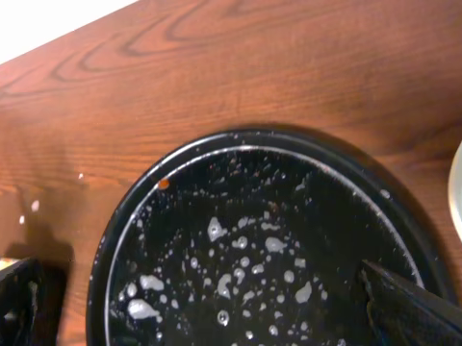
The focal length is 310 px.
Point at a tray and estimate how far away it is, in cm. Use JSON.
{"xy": [342, 231], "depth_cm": 27.8}
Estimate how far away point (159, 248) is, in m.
0.372
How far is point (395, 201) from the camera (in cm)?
25.0
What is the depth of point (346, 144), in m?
0.301
